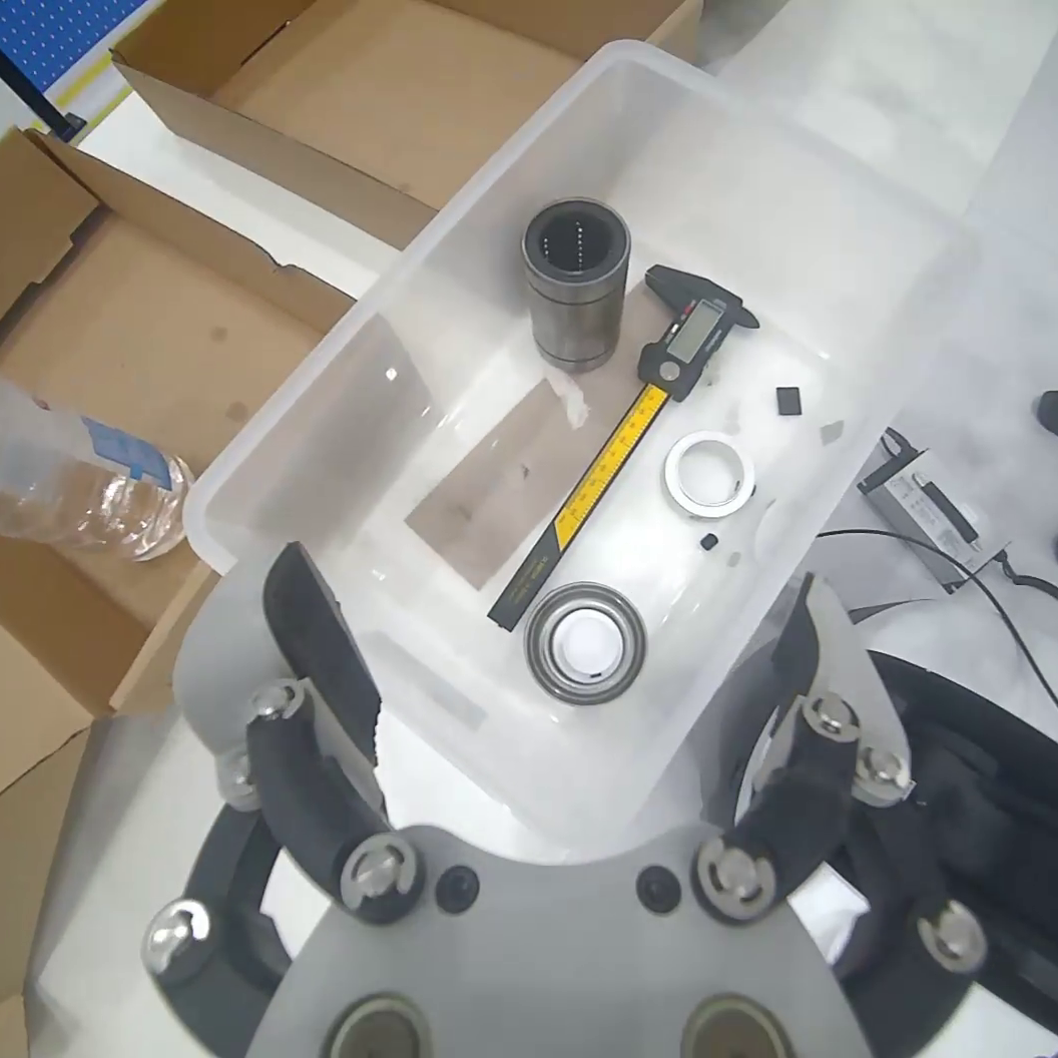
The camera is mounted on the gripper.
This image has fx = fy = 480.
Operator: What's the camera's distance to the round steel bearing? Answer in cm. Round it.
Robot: 25
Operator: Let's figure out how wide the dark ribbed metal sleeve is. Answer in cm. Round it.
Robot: 5
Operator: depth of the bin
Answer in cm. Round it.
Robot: 20
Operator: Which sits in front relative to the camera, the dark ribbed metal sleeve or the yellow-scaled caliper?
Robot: dark ribbed metal sleeve
